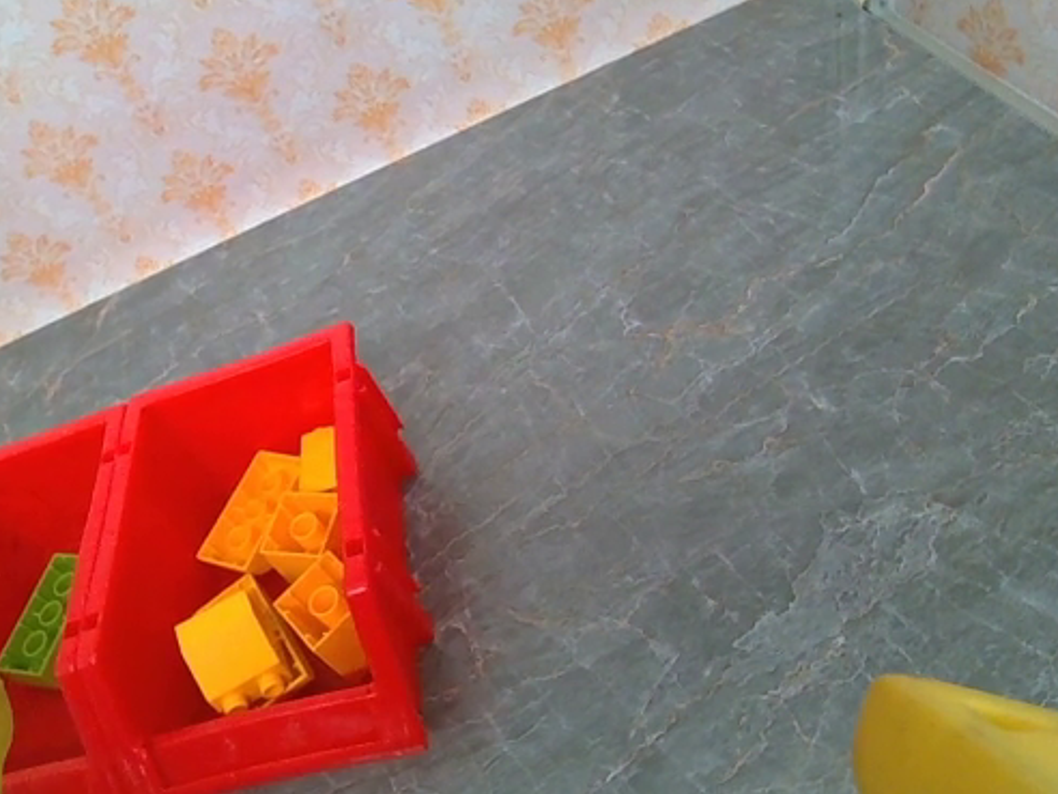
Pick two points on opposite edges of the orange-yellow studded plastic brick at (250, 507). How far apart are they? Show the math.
Actual size ≈ 6.1 cm
Edge pixels: (231, 568), (268, 453)
Size in the image = √((268 - 231)² + (568 - 453)²) = 121 px
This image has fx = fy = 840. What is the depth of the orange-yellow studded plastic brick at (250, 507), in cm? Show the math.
Depth = focal length × actual size / size in the image = 840 × 6.1 / 121 = 42.3 cm
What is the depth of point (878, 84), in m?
0.47
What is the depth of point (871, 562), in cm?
31.2
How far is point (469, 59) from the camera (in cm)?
60.0
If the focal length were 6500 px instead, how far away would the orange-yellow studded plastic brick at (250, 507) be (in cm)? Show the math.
Depth = focal length × actual size / size in the image = 6500 × 6.1 / 121 = 327.7 cm
